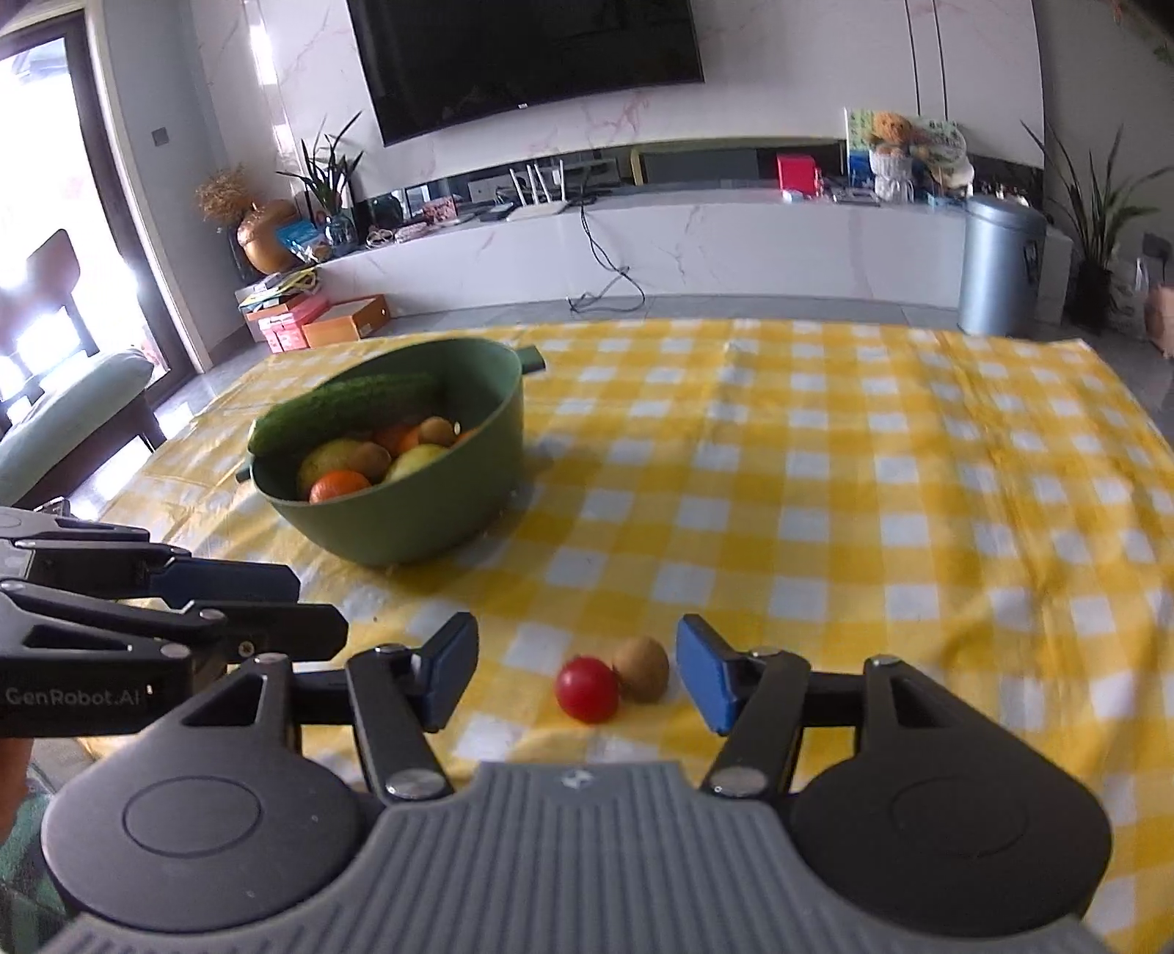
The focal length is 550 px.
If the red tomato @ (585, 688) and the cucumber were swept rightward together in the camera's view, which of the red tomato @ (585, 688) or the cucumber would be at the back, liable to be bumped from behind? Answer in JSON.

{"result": "the cucumber"}

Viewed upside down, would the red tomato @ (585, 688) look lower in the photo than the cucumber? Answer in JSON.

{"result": "no"}

